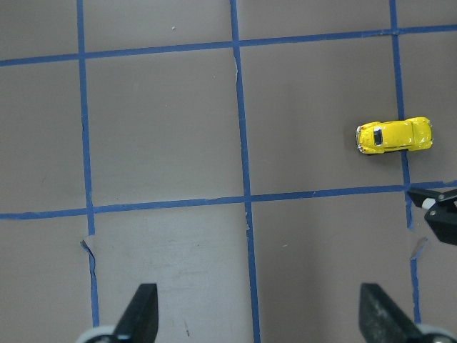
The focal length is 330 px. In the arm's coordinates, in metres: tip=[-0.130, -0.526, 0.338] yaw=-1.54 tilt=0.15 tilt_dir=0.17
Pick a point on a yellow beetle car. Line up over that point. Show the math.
Yellow beetle car: at (410, 135)
Going straight down, the gripper lands at: (243, 219)
Gap right in the image ≈ 0.236 m
Gap up in the image ≈ 0.120 m
Image right, in the arm's axes = (cos(yaw), sin(yaw)) = (cos(-1.54), sin(-1.54)) = (0.031, -1.000)
Image up, in the arm's axes = (-sin(yaw), cos(yaw)) = (1.000, 0.031)
Move = gap right × image right + gap up × image up = 0.236 × (0.031, -1.000) + 0.120 × (1.000, 0.031) = (0.127, -0.232) m
New position = tip + move = (-0.130, -0.526) + (0.127, -0.232) = (-0.003, -0.758) m
Distance to move = √(0.127² + (-0.232)²) = 0.264 m
Lined up to begin with (within 0.02 m)? 0.264 ≥ 0.02, so no
